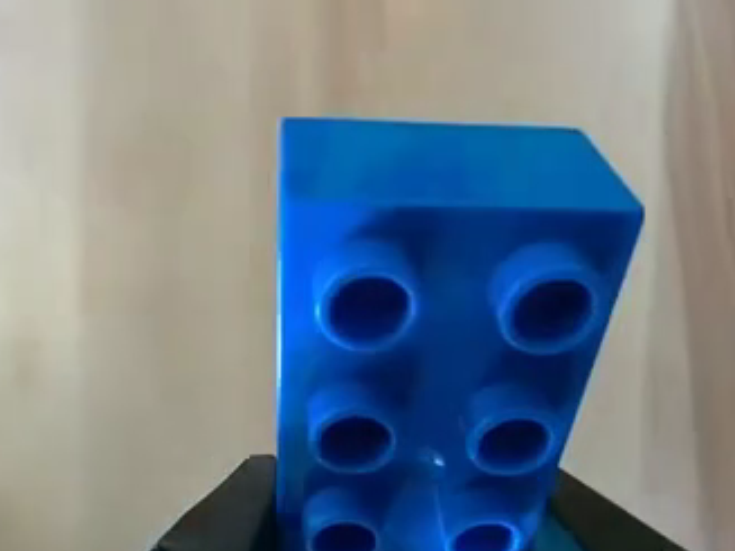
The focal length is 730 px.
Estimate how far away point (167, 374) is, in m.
0.18
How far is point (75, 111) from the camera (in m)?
0.19
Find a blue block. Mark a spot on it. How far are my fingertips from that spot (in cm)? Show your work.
Where the fingertips would meet: at (394, 494), depth ≈ 11.0 cm
Blue block: at (459, 235), depth ≈ 6.5 cm
Ahead = object depth - fingertip depth = 6.5 - 11.0 = -4.5 cm
Right of the fingertips ≈ 0.2 cm
Down from the fingertips ≈ -3.1 cm
Total distance = sqrt(ahead^2 + right^2 + down^2) = sqrt((-4.5)^2 + 0.2^2 + (-3.1)^2) = 5.5 cm
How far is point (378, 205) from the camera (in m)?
0.06
